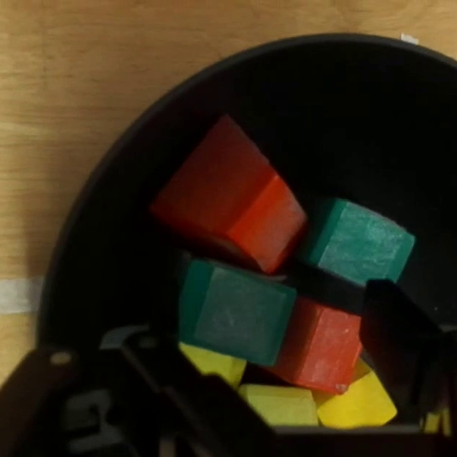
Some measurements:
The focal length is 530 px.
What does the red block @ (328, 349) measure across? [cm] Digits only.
2.6
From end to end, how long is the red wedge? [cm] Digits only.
4.4
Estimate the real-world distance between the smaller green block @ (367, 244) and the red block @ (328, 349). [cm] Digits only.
3.7
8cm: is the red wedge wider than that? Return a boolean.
False
